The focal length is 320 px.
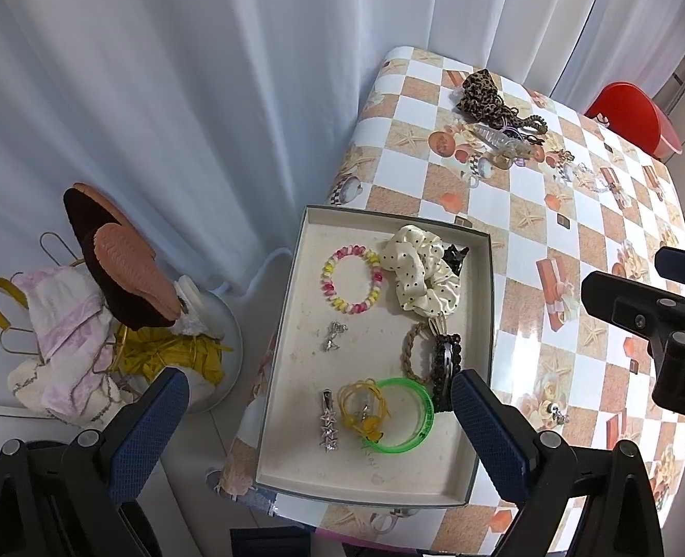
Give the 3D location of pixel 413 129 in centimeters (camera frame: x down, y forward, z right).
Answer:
(-21.8, 42.6, 10.6)

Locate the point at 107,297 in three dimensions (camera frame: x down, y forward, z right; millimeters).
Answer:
(26, 363, -332)

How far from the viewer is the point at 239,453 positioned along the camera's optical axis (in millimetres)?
288

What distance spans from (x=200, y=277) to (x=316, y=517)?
2.285ft

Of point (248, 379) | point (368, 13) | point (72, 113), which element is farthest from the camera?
point (248, 379)

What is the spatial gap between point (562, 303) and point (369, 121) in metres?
0.373

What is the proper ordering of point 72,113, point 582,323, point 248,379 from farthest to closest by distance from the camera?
point 248,379 > point 582,323 > point 72,113

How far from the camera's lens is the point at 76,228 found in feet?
1.256

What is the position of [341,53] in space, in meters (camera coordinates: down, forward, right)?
(-0.317, 0.371, 0.005)

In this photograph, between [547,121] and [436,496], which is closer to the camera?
[436,496]

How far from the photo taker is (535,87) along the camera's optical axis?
1.684 feet

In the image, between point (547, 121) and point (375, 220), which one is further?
point (547, 121)

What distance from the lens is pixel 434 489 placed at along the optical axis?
10.72 inches

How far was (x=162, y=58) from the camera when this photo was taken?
288mm

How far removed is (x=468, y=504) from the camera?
0.266 m

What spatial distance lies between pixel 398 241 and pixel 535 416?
261mm

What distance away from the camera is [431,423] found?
0.282m

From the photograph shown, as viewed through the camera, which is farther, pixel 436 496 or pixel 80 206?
pixel 80 206

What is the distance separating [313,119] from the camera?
49.7 cm

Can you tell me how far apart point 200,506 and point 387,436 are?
82.0cm

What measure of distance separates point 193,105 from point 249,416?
0.434 metres

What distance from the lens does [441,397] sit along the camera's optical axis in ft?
0.966

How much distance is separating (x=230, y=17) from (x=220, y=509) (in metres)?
1.111
